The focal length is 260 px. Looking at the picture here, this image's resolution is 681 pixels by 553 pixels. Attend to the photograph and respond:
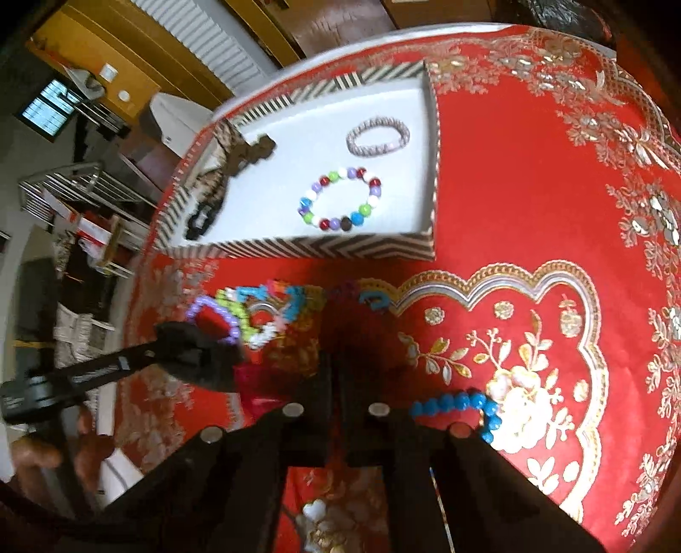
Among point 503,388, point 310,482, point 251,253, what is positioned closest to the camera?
point 503,388

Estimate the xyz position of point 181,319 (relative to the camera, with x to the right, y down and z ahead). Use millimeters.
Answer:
(-170, 33, 264)

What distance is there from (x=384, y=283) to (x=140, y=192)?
2.554m

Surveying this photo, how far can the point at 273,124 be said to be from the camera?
0.316 meters

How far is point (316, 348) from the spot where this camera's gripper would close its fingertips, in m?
0.049

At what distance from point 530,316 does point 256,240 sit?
0.627ft

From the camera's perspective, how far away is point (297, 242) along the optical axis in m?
0.176

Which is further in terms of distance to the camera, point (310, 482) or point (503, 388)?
point (310, 482)

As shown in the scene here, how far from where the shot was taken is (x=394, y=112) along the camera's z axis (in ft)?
0.716

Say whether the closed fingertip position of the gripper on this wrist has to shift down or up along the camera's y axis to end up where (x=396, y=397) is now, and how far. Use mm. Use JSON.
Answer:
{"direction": "down", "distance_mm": 27}

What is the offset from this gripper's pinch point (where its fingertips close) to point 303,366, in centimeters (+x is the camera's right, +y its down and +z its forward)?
(-1.9, 1.7, 4.8)

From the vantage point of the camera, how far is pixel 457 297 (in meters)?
0.145

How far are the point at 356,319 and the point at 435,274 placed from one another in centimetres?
6.0

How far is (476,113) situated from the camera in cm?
17.8

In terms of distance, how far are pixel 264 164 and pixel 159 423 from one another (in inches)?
13.39

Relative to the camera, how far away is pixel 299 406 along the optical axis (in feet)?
0.274

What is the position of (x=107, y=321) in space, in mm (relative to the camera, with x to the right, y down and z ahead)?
(-2759, 381, 2353)

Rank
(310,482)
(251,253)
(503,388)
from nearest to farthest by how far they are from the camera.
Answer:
(503,388), (310,482), (251,253)

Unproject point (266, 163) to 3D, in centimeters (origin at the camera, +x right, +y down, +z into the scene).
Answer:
(-7.6, -15.4, 28.2)

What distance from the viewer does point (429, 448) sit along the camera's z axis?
0.061 metres

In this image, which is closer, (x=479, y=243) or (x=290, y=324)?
(x=479, y=243)

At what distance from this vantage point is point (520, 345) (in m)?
0.118

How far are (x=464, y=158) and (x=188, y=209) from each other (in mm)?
348

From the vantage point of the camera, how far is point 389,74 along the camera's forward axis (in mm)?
211

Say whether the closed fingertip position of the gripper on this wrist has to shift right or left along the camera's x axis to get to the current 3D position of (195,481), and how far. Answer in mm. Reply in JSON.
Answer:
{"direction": "left", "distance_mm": 36}

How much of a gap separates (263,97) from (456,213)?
18.28 inches

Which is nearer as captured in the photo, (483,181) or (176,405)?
(483,181)
